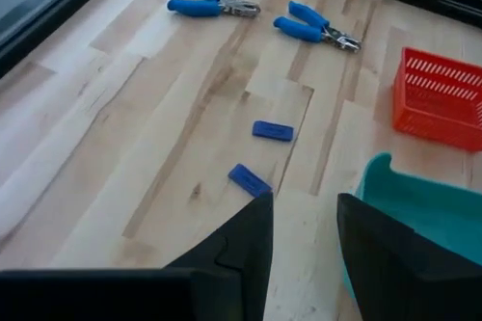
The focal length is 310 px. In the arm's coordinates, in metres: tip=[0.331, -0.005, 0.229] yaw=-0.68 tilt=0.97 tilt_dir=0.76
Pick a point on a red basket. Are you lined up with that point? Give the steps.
Red basket: pixel (458, 99)
Where the gripper would land if lowered straight down: (244, 305)
Gap right in the image ≈ 0.295 m
Gap up in the image ≈ 0.278 m
Image right, in the arm's axes = (cos(yaw), sin(yaw)) = (cos(-0.68), sin(-0.68)) = (0.778, -0.629)
Image up, in the arm's axes = (-sin(yaw), cos(yaw)) = (0.629, 0.778)
Move = gap right × image right + gap up × image up = 0.295 × (0.778, -0.629) + 0.278 × (0.629, 0.778) = (0.404, 0.031) m
New position = tip + move = (0.331, -0.005) + (0.404, 0.031) = (0.735, 0.026) m
Distance to move = √(0.404² + 0.031²) = 0.405 m
Lined up (within 0.02 m)? 0.405 ≥ 0.02, so no
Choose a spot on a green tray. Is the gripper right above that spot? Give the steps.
Green tray: pixel (429, 205)
Where the gripper would land if lowered straight down: (244, 305)
Gap right in the image ≈ 0.200 m
Gap up in the image ≈ 0.104 m
Image right, in the arm's axes = (cos(yaw), sin(yaw)) = (cos(-0.68), sin(-0.68)) = (0.778, -0.629)
Image up, in the arm's axes = (-sin(yaw), cos(yaw)) = (0.629, 0.778)
Move = gap right × image right + gap up × image up = 0.200 × (0.778, -0.629) + 0.104 × (0.629, 0.778) = (0.221, -0.045) m
New position = tip + move = (0.331, -0.005) + (0.221, -0.045) = (0.552, -0.050) m
Distance to move = √(0.221² + (-0.045)²) = 0.226 m
Lined up (within 0.02 m)? 0.226 ≥ 0.02, so no
